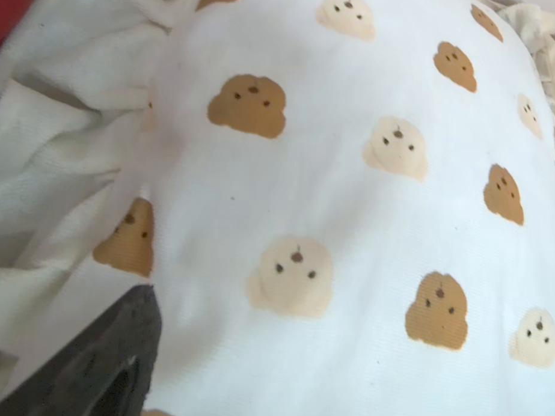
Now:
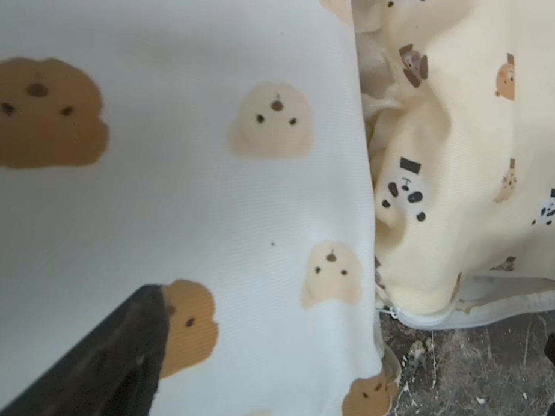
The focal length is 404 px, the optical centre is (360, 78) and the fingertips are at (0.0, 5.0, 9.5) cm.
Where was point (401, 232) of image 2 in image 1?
out of view
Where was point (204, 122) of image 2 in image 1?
[504, 330]
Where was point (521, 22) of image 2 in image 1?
out of view
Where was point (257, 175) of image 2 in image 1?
[523, 378]
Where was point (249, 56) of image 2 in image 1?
[529, 286]
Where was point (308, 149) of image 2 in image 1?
[552, 363]
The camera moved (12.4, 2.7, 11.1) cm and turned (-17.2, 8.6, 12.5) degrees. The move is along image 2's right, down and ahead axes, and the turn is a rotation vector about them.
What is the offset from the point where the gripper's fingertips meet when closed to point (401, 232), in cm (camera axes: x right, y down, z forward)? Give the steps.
Match in image 1: out of view, so can't triangulate
Depth ≈ 22.5 cm
Right of the camera ≈ 2.3 cm
Down from the camera ≈ 8.0 cm
Offset = (right, down, depth) - fingertips = (2.3, 8.0, 22.5) - (0.0, 5.0, 9.5) = (2.3, 3.0, 13.0) cm
Between the fingers? no
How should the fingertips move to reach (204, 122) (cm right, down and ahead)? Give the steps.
Match in image 1: (504, 330)
Lens distortion: small
Corrected for the turn = (504, 330) rotated by (17.2, -8.6, -12.5) degrees = (458, 154)
Shift in x = 458 - 204 = 254 px
Pixels from centre = 458 - 360 = 98 px
Depth = (focal length × move right - pixels from centre × move ahead) / shift = (404 × 12.4 - 98 × 11.1) / 254 = (5009.6 - 1087.8) / 254 = 3921.8 / 254 = 15.4 cm
Right of the camera = (x - centre x) × depth / focal length = (204 - 360) × 15.4 / 404 = -5.9 cm
Down from the camera = (y - centre y) × depth / focal length = (122 - 78) × 15.4 / 404 = 1.7 cm
Offset = (right, down, depth) - fingertips = (-5.9, 1.7, 15.4) - (0.0, 5.0, 9.5) = (-5.9, -3.3, 5.9) cm
Between the fingers? no
